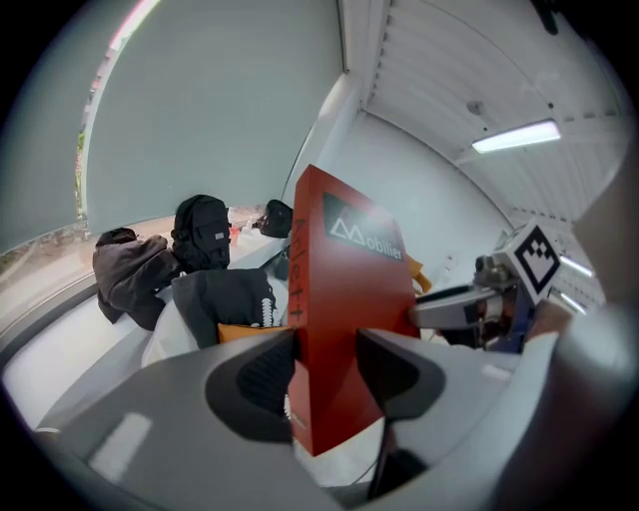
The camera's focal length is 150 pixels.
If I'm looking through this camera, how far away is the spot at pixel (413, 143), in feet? 7.0 feet from the camera.
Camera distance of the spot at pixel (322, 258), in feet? 0.4 feet.
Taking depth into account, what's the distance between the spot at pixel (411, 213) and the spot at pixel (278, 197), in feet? Close to 7.8 feet.
